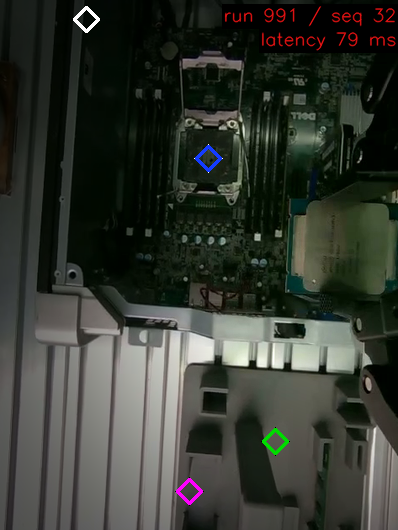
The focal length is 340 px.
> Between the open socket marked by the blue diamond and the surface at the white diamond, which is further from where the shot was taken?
the open socket marked by the blue diamond
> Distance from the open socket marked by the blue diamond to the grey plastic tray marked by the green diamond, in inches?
approximately 12.8 inches
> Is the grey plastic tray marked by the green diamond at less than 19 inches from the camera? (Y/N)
Y
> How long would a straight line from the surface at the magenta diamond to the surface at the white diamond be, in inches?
approximately 18.2 inches
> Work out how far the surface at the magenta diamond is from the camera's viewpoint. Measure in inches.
approximately 14.9 inches
